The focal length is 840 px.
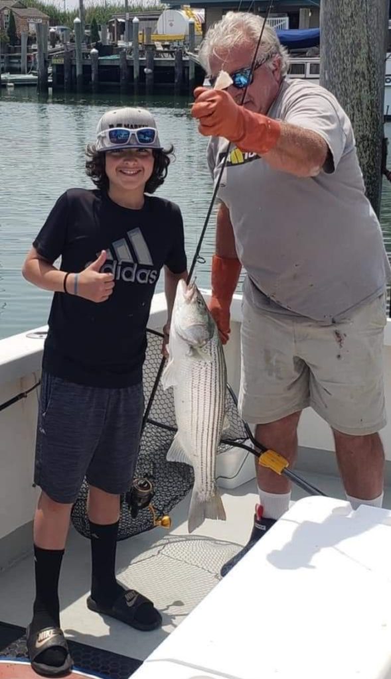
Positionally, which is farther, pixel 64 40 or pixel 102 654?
pixel 64 40

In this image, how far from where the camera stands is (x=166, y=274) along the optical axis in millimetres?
2840

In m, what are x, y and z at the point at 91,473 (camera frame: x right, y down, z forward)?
(-0.33, 0.43, 2.70)

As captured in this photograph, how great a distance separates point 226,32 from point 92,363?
112 cm

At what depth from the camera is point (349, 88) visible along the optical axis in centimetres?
404

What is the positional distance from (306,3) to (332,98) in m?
36.7

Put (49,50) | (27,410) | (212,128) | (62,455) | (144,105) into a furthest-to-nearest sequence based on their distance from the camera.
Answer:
(49,50), (144,105), (27,410), (62,455), (212,128)

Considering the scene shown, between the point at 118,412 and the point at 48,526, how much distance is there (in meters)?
0.41

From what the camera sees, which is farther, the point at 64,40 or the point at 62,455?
the point at 64,40

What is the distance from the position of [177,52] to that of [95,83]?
18.3 feet

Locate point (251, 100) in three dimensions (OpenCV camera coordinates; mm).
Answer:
(175, -752, 2625)

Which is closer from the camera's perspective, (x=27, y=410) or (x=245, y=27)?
(x=245, y=27)

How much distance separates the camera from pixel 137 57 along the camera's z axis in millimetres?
48312

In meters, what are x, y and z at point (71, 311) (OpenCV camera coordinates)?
(-0.37, -0.08, 2.52)

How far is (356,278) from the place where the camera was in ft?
8.77

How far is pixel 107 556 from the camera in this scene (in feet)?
9.26

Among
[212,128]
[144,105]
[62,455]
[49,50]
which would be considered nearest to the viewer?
[212,128]

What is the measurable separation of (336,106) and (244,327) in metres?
0.84

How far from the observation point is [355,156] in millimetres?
2635

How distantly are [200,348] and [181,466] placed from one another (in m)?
1.37

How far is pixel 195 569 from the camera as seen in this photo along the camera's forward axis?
3.19 m

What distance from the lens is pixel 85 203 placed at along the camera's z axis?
98.8 inches

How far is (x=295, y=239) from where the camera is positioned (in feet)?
8.68
